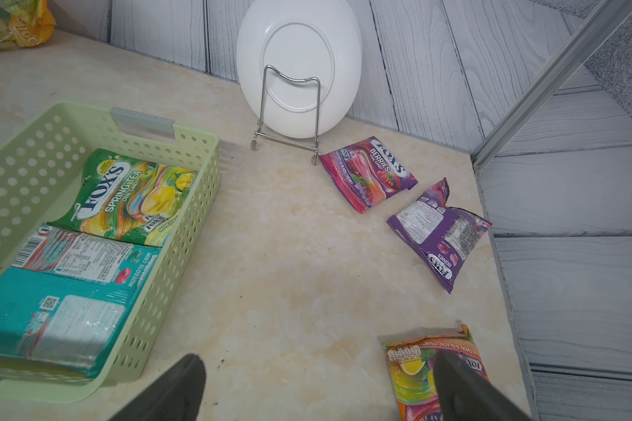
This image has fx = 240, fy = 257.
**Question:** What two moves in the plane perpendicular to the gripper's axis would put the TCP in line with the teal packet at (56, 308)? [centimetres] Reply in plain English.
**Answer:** Aligning the claw with the teal packet at (56, 308) in gripper coordinates takes 26.7 cm to the left and 9.3 cm down.

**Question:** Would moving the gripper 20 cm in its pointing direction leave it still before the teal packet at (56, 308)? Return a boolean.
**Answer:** false

